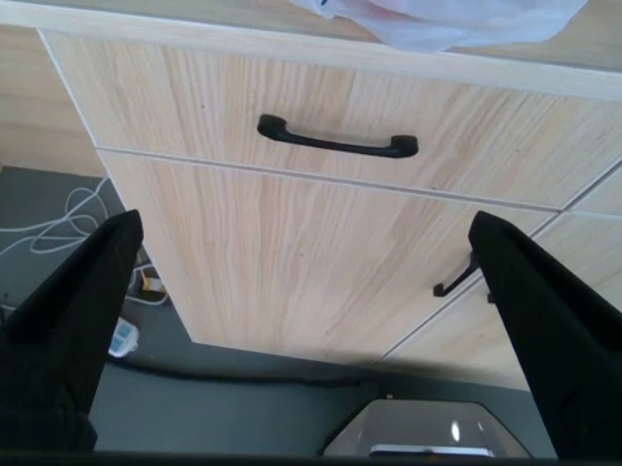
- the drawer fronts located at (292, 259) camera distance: 55.4 centimeters
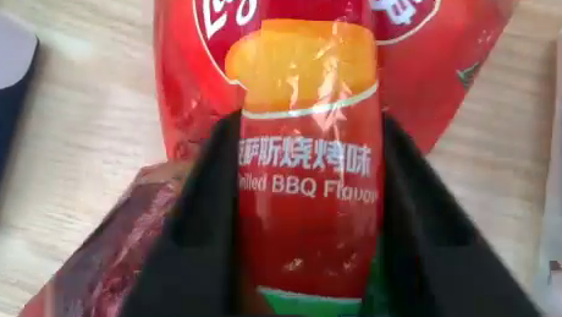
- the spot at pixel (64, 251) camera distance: 18.4 centimeters
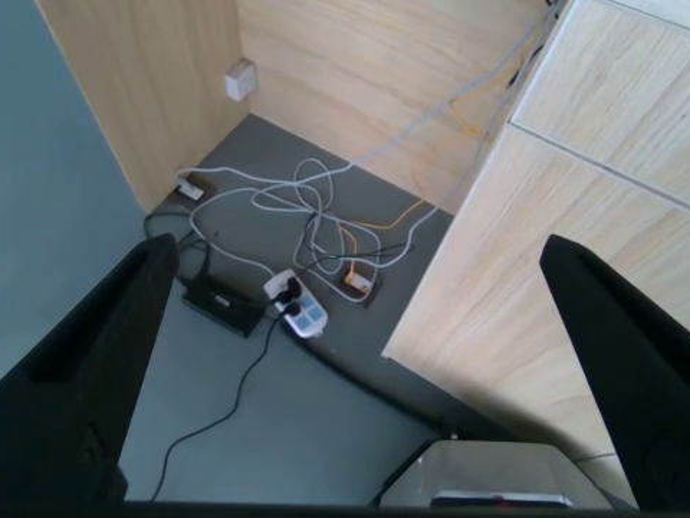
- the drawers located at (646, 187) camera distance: 42.7 centimeters
